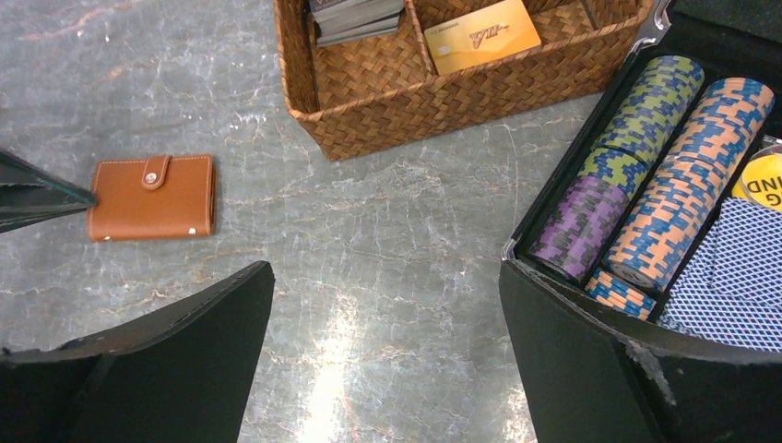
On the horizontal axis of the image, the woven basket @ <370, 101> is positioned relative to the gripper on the left.
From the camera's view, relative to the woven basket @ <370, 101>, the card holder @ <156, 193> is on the left.
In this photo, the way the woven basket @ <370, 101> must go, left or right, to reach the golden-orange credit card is right.
